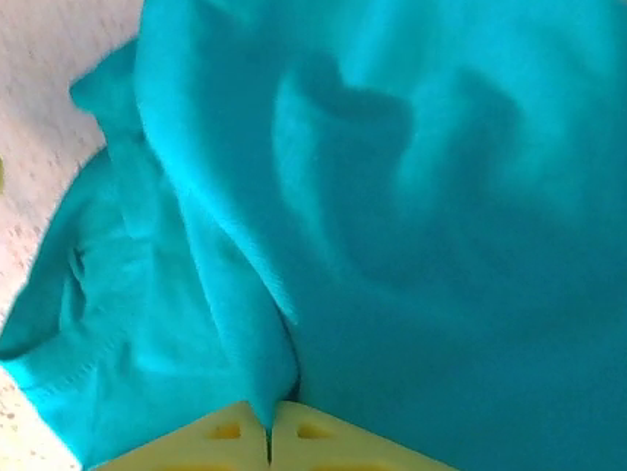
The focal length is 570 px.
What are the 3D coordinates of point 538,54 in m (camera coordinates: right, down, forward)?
(0.079, -0.064, 0.208)

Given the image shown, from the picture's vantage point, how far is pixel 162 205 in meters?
0.25

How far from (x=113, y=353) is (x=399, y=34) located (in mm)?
176

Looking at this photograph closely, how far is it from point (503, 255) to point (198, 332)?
0.12 m

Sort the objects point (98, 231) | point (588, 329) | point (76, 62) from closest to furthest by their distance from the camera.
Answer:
point (588, 329), point (98, 231), point (76, 62)

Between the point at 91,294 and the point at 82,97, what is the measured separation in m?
0.10

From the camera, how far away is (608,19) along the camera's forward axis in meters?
0.20

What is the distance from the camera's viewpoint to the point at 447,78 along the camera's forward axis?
8.52 inches

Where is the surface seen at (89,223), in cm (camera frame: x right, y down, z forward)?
(-10.7, -0.6, 26.5)

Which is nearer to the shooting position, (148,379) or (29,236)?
(148,379)

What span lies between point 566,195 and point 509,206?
0.02 m

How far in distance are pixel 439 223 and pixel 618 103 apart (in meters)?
0.07

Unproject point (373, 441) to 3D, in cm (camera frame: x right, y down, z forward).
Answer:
(0.8, 2.7, 7.7)

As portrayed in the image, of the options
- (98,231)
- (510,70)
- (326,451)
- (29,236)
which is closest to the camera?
(326,451)

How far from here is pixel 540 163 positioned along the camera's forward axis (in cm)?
19.8

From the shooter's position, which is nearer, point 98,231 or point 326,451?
point 326,451

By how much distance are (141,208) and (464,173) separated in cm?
14.1

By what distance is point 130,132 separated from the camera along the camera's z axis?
0.26m

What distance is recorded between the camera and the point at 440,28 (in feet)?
0.73

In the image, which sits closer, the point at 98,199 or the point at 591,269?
the point at 591,269

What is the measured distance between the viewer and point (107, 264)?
26.0cm

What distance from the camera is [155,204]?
0.25 metres

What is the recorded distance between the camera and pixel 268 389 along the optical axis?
0.291 ft
